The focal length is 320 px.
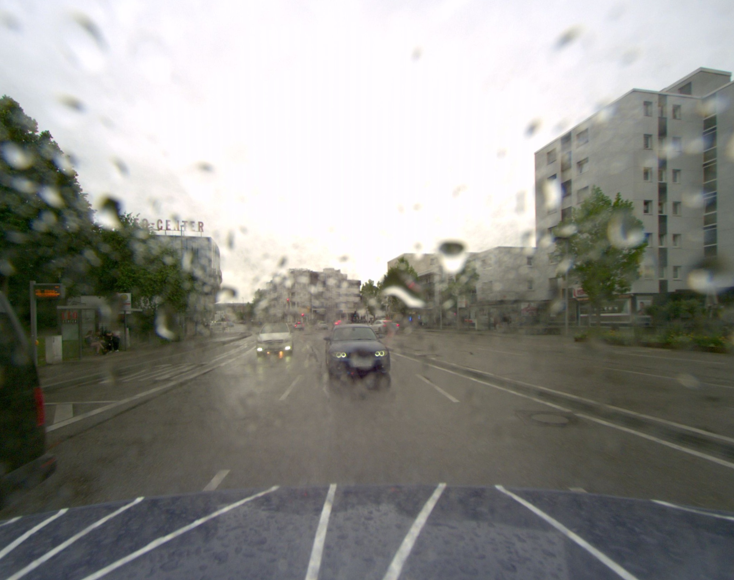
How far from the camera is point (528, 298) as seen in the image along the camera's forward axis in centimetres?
3883

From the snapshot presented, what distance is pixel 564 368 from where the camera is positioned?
9.71 m

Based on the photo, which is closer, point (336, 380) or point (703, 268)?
point (336, 380)

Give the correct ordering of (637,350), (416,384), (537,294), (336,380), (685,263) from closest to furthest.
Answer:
1. (416,384)
2. (336,380)
3. (637,350)
4. (685,263)
5. (537,294)

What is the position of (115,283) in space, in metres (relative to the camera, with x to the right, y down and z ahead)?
(-20.71, -0.55, 24.67)

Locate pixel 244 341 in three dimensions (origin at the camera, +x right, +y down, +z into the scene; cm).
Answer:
(-1120, 469, 2792)

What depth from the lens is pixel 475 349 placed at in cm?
1571

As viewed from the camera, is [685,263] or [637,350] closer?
[637,350]

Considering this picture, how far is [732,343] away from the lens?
454 inches

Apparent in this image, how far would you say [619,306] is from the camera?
102ft

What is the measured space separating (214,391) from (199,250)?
113 feet

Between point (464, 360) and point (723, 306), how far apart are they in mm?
24826

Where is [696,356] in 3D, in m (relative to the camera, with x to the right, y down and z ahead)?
(10.72, 2.29, 11.64)

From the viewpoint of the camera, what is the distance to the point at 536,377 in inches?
338

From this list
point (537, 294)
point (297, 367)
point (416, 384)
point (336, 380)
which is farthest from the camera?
point (537, 294)

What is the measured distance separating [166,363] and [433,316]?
46777mm

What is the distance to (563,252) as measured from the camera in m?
21.6

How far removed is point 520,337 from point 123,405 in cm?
2149

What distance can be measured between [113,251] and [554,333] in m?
32.8

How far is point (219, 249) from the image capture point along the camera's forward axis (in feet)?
140

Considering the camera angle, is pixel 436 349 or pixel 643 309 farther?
pixel 643 309

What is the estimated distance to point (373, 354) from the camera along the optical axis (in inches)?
355

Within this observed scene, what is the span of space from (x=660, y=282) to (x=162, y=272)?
134 ft
